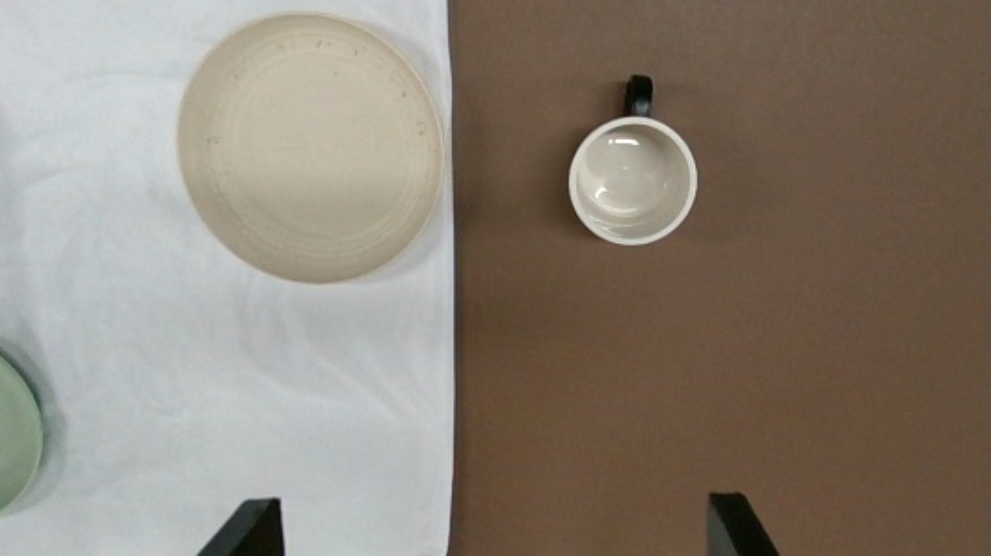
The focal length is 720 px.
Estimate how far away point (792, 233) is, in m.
0.624
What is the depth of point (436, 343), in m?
0.652
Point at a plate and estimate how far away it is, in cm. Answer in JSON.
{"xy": [309, 123], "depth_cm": 61.0}
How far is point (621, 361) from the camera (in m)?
0.655
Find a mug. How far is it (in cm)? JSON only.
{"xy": [633, 177], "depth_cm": 61.5}
